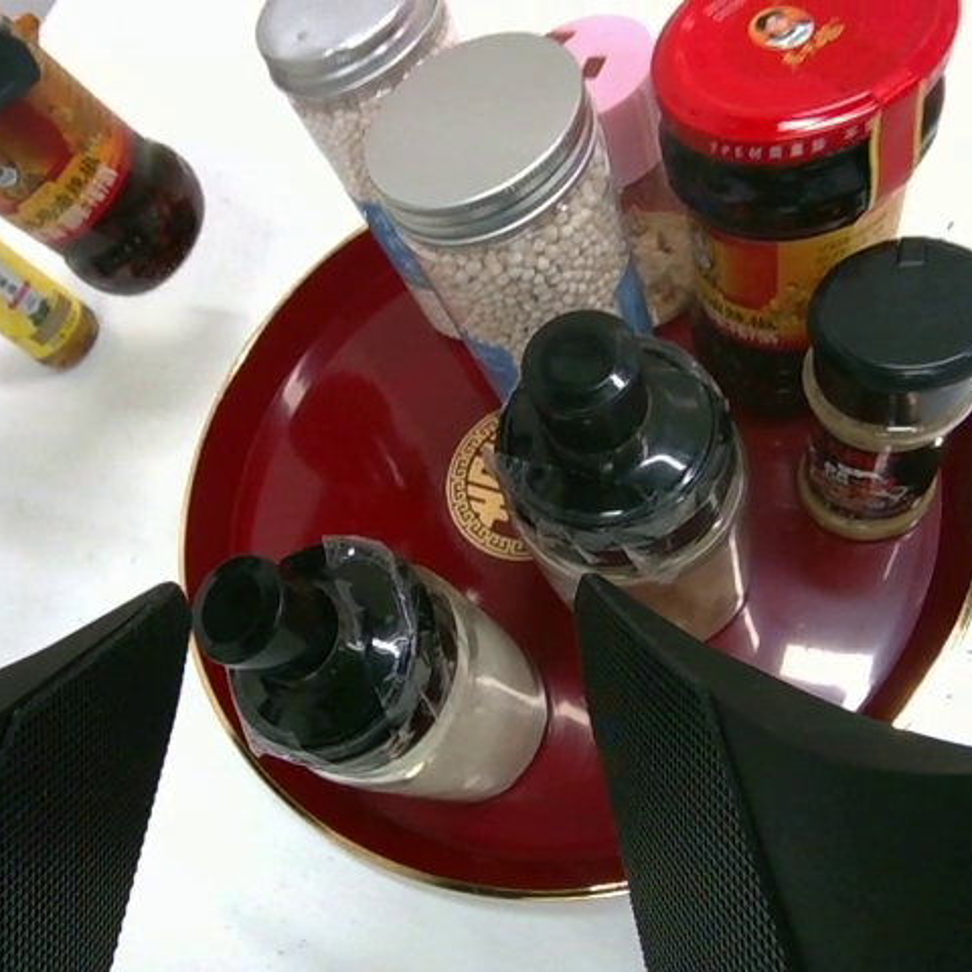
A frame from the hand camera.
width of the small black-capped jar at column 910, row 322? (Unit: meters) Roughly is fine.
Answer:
Best guess: 0.04 m.
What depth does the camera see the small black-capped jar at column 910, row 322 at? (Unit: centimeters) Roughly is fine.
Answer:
That's 18 cm.
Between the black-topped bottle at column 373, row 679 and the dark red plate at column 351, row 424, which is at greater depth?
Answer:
The dark red plate is more distant.
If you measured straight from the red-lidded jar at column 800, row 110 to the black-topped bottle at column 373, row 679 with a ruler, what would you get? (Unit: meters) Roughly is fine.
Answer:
Looks like 0.16 m.
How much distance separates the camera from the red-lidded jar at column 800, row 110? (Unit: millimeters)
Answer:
175 mm, roughly.
